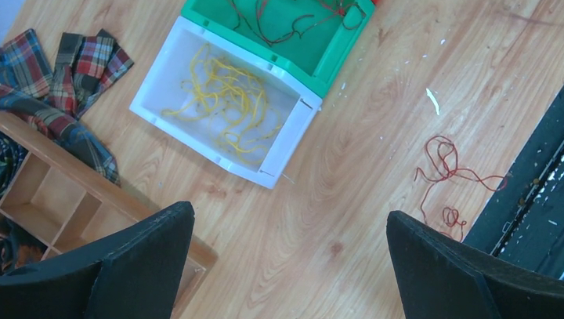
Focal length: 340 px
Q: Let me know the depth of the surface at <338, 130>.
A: About 41.5 cm
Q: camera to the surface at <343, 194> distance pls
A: About 40.8 cm
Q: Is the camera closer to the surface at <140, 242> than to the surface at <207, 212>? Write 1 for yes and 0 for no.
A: 1
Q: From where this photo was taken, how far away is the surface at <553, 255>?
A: About 35.5 cm
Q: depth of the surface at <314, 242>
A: About 41.1 cm
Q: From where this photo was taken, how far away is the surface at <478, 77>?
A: About 38.5 cm
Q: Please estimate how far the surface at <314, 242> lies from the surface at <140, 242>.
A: About 33.1 cm
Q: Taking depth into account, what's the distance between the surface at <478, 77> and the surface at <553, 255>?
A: About 21.4 cm
